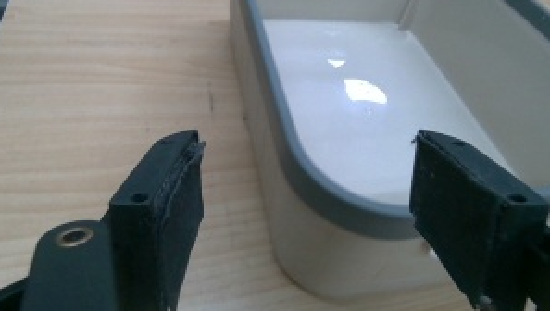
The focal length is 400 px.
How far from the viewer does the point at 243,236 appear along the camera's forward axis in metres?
0.215

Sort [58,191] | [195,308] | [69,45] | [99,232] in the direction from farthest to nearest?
[69,45] > [58,191] > [195,308] > [99,232]

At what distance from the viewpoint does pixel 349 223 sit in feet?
0.441

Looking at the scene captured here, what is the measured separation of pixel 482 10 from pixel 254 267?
0.818 feet

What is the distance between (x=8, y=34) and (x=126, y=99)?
0.377 ft

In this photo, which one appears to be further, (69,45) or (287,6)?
(287,6)

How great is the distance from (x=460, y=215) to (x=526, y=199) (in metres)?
0.014

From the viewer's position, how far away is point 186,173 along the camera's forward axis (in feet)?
0.279

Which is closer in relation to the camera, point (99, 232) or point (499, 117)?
point (99, 232)

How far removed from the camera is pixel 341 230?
141mm

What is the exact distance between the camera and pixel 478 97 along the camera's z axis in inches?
11.90

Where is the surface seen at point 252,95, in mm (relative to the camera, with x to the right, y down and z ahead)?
(-12, -33, 216)

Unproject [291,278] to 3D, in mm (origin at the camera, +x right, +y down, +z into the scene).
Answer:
(8, 61, 203)

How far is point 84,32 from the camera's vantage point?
0.305m

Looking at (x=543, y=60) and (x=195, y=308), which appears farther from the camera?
(x=543, y=60)

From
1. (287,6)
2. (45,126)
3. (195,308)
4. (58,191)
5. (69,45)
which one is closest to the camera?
(195,308)

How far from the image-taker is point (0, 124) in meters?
0.235

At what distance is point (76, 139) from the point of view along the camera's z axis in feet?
0.779

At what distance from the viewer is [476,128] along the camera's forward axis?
0.990ft

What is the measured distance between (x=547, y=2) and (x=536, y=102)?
1.070 feet

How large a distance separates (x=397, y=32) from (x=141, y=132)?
255 mm

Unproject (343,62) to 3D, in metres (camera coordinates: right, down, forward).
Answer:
(0.056, -0.078, 0.331)

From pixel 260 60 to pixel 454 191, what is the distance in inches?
4.45
